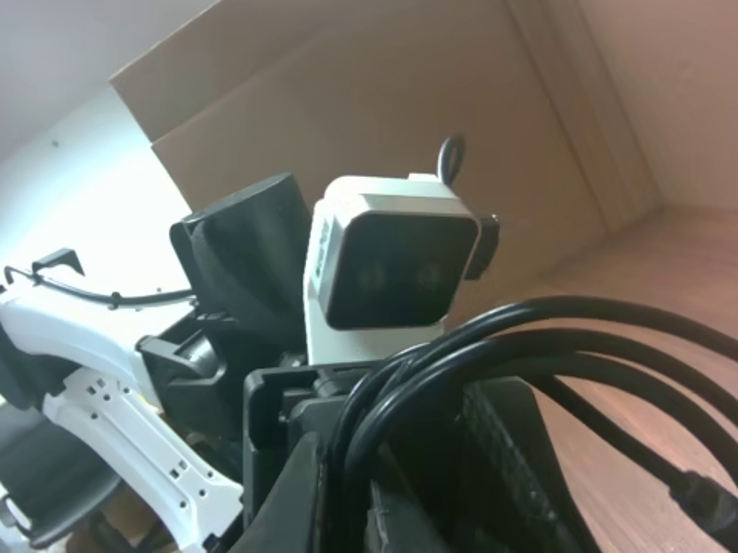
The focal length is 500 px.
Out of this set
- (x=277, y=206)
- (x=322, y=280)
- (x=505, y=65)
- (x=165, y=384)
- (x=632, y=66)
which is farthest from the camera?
(x=505, y=65)

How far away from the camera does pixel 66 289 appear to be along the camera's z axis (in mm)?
358

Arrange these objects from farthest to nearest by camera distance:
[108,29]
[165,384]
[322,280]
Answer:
[108,29] → [165,384] → [322,280]

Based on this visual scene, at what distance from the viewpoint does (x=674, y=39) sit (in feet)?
2.364

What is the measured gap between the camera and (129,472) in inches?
16.29

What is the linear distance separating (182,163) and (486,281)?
2.081 feet

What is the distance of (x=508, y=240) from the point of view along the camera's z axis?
96.3 cm

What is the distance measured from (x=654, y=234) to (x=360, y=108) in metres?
0.563

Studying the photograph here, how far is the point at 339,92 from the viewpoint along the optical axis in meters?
0.916

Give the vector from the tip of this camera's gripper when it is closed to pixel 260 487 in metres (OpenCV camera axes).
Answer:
(-0.031, 0.035, 0.068)

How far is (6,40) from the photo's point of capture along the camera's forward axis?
2.112m

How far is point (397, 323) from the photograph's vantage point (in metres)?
0.161

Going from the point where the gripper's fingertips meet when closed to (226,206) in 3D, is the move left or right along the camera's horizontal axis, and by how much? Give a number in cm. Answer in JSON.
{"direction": "left", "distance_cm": 5.7}

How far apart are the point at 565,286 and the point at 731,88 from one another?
36.4 cm

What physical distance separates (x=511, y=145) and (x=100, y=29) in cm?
203.7

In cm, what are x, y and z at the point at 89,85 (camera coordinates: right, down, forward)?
(-125.0, -85.8, 216.2)

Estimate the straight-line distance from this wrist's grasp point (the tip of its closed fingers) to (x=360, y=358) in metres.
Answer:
0.071

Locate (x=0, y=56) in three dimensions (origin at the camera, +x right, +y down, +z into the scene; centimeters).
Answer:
(-164.2, -98.5, 212.7)

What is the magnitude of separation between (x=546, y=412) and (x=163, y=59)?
88.5 centimetres

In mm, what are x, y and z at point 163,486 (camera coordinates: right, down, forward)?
(-174, 178, 413)

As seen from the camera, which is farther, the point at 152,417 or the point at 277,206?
the point at 152,417

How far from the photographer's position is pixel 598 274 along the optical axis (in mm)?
857

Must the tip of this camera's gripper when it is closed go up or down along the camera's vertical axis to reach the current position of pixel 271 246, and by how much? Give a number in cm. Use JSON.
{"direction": "up", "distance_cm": 4.8}

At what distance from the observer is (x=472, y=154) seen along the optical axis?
0.933 metres

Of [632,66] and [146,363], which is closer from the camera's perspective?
[146,363]

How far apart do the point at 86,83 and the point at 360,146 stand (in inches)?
73.08

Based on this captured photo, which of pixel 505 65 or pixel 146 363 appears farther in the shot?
pixel 505 65
